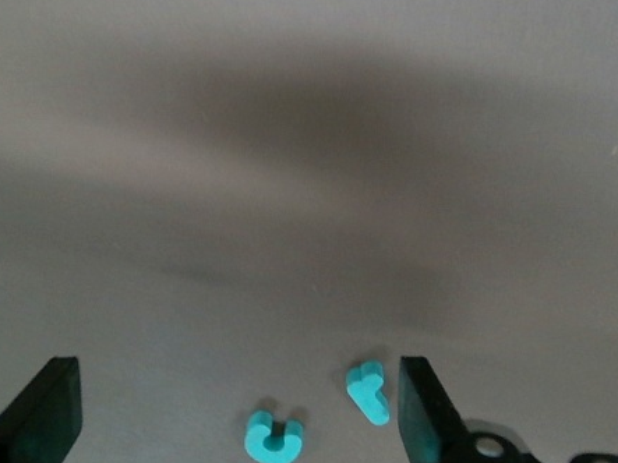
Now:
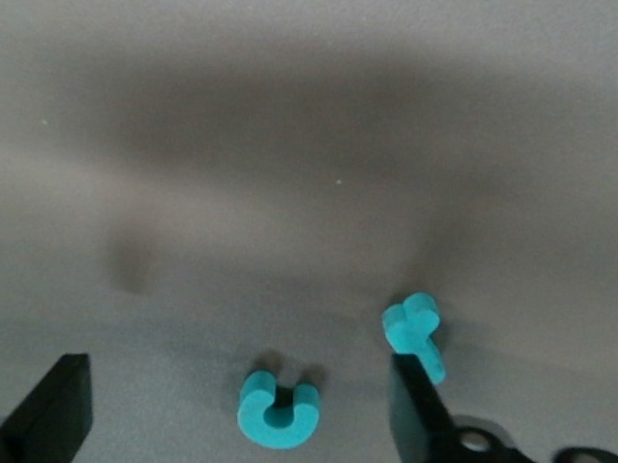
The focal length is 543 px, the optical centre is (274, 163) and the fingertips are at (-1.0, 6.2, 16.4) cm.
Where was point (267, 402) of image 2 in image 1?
[266, 433]
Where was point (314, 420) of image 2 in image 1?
[299, 446]
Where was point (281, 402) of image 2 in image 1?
[275, 433]
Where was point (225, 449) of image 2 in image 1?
out of view
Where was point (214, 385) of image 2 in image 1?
[227, 420]
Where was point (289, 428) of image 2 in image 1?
[281, 451]
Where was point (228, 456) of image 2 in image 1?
out of view
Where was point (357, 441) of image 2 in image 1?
[331, 462]
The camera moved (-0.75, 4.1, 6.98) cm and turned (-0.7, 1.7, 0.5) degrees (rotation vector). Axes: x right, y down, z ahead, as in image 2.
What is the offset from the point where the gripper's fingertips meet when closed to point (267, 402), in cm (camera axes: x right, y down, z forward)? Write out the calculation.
In image 1: (266, 433)
Lens distortion: small
With the camera's turn undone = (266, 433) rotated by (0.7, -1.7, -0.5) degrees = (252, 425)
Parallax in y = 425 − 402 = 23 px
Pixels from centre = 425 − 163 = 262 px
Depth = (focal length × move down − pixels from centre × move ahead) ÷ parallax = (543 × 4.1 − 262 × 6.98) ÷ 23 = (2226.3 − 1828.76) ÷ 23 = 397.54 ÷ 23 = 17.3 cm
Right of the camera = (x − centre x) × depth ÷ focal length = (267 − 274) × 17.3 ÷ 543 = -0.2 cm
Down from the camera = (y − centre y) × depth ÷ focal length = (402 − 163) × 17.3 ÷ 543 = 7.6 cm
Offset = (right, down, depth) − fingertips = (-0.2, 7.6, 17.3) − (-1.0, 6.2, 16.4) = (0.8, 1.4, 0.9) cm
Between the fingers? maybe
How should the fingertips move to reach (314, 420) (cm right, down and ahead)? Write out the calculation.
In image 1: (299, 446)
Lens distortion: small
With the camera's turn undone = (299, 446) rotated by (0.7, -1.7, -0.5) degrees = (285, 437)
Parallax in x = 285 − 314 = -29 px
Pixels from centre = 285 − 274 = 11 px
Depth = (focal length × move right − pixels from centre × move ahead) ÷ parallax = (543 × (-0.75) − 11 × 6.98) ÷ (-29) = (-407.25 − 76.78) ÷ (-29) = -484.03 ÷ (-29) = 16.7 cm
Right of the camera = (x − centre x) × depth ÷ focal length = (314 − 274) × 16.7 ÷ 543 = 1.2 cm
Down from the camera = (y − centre y) × depth ÷ focal length = (420 − 163) × 16.7 ÷ 543 = 7.9 cm
Offset = (right, down, depth) − fingertips = (1.2, 7.9, 16.7) − (-1.0, 6.2, 16.4) = (2.2, 1.7, 0.3) cm
Between the fingers? no
